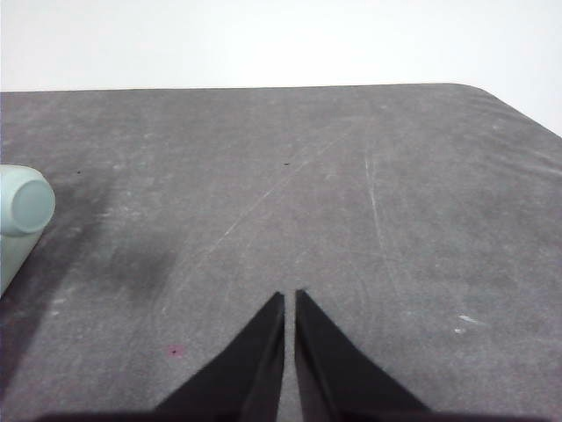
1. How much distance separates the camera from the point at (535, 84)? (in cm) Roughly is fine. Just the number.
71
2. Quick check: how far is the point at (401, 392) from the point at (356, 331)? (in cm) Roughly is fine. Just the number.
20
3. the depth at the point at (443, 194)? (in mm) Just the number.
404
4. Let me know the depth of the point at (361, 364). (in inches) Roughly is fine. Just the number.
3
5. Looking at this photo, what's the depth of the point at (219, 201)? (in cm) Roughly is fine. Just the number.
38
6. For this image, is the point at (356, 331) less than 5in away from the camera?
Nope
